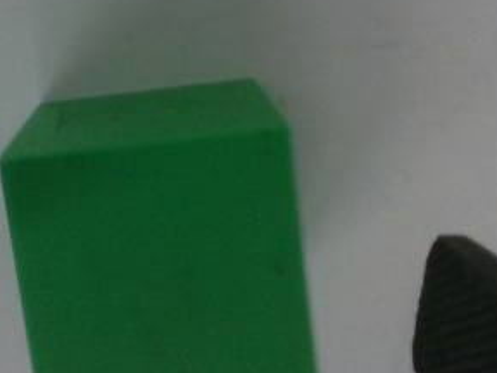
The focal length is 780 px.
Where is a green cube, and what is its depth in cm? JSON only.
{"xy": [149, 173], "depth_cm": 12.9}
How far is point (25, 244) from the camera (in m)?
0.132
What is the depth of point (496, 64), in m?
0.174
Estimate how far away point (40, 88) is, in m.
0.175
